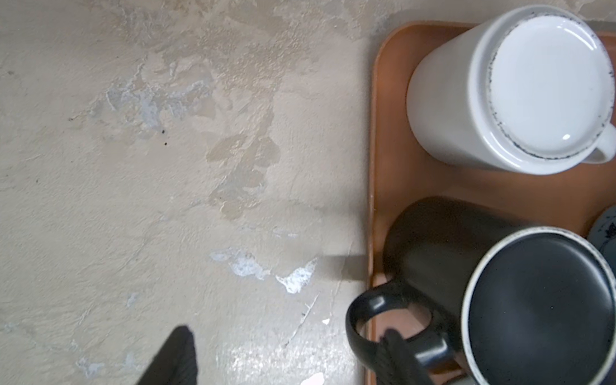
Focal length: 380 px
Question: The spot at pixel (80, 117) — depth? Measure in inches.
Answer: about 9.3 in

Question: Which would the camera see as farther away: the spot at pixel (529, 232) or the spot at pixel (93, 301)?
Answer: the spot at pixel (93, 301)

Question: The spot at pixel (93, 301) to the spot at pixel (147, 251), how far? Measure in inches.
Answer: about 1.8 in

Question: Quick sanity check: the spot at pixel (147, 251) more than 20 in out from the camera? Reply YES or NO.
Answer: NO

